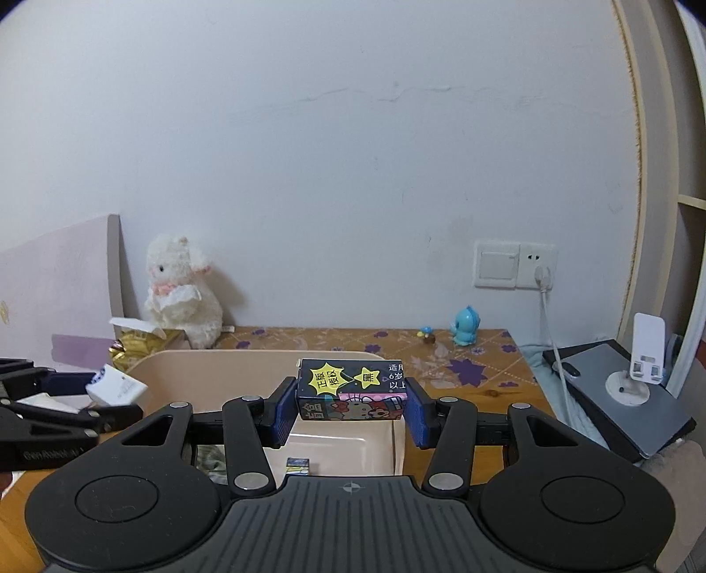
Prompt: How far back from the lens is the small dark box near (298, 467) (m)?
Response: approx. 0.308 m

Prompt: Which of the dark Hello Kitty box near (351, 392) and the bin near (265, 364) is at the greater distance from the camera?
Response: the bin

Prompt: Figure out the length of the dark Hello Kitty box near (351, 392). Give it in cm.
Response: approx. 4.3 cm

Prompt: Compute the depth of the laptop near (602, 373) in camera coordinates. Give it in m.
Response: approx. 0.488 m

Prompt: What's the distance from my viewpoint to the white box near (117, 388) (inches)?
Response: approx. 7.8 in

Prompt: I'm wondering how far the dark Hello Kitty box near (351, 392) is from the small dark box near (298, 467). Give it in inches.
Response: approx. 9.0 in

